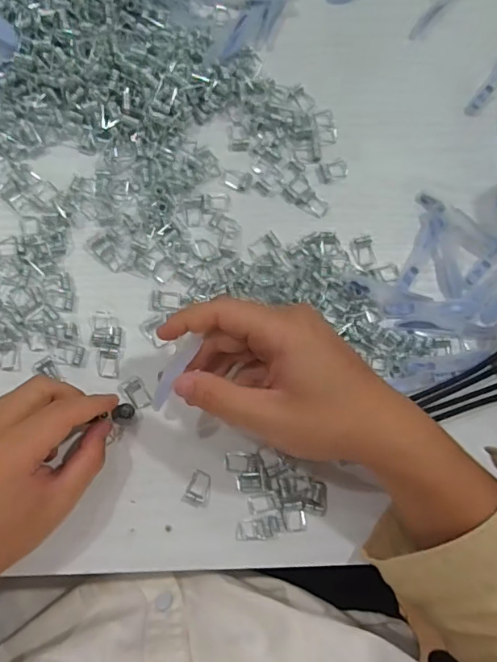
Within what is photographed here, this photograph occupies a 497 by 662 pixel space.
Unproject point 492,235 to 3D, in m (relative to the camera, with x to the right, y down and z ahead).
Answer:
(0.192, -0.074, 0.454)

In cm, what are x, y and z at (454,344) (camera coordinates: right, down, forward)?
(15.6, 1.3, 42.7)

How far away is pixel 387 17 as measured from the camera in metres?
0.489

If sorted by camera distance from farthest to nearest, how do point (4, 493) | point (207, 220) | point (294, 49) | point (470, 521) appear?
point (294, 49) → point (207, 220) → point (470, 521) → point (4, 493)

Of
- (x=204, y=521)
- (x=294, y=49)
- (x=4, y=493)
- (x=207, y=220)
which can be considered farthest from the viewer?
(x=294, y=49)

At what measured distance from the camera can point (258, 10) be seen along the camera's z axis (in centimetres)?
45.7

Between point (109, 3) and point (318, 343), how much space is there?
325mm

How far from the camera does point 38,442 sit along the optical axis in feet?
0.951

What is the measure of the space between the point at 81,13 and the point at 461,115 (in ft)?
1.057

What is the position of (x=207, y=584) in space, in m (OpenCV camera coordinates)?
(-0.033, 0.197, 0.385)

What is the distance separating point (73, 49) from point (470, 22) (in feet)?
1.124

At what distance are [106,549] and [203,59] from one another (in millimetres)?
384

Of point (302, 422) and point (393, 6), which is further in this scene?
point (393, 6)

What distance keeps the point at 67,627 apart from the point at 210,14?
0.520m

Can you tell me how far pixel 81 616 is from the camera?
0.390 m

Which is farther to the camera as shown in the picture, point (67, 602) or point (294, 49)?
point (294, 49)

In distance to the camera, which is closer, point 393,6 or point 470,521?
point 470,521

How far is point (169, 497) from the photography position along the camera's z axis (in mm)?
363

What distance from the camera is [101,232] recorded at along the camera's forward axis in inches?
15.55

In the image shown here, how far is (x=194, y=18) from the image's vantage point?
0.449 metres

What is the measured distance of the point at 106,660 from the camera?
333 millimetres

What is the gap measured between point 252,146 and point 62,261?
181mm

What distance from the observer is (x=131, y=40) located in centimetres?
41.1
